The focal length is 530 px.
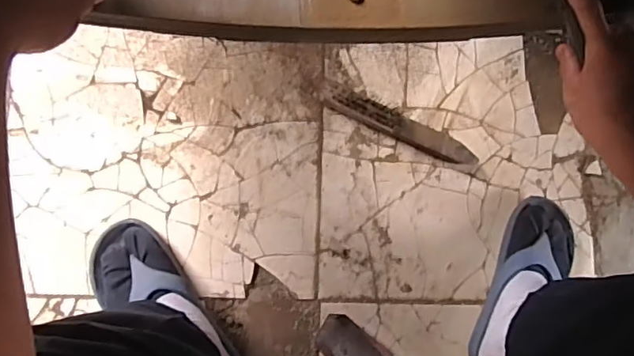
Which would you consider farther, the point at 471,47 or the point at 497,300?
the point at 471,47

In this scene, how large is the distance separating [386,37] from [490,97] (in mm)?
311

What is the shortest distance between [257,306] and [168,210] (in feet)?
0.55

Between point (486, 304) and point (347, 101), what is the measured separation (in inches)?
12.56

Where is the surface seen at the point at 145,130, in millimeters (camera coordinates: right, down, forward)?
(-219, -60, 687)

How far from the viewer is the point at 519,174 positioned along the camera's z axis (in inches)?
29.18

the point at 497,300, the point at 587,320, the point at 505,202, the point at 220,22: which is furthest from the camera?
the point at 505,202

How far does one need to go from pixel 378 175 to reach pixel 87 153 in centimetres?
37.3

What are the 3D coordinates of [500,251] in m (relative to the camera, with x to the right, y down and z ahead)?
(0.245, 0.099, 0.699)

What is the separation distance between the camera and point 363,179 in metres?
0.71

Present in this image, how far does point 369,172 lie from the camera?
71.4cm

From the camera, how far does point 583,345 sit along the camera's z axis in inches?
19.63

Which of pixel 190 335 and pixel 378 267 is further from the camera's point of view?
pixel 378 267

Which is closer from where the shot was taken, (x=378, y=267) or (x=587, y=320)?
(x=587, y=320)

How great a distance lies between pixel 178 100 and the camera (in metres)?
0.69

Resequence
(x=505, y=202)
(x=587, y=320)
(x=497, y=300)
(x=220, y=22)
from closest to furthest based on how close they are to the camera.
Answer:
1. (x=220, y=22)
2. (x=587, y=320)
3. (x=497, y=300)
4. (x=505, y=202)

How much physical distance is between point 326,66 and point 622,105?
1.340 feet

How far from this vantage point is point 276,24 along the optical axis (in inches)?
18.38

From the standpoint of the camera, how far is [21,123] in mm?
664

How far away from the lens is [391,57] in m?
0.73

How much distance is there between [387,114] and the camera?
69.8 centimetres

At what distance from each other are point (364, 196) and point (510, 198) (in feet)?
0.68

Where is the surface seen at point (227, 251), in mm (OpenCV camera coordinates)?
(-115, 95, 683)
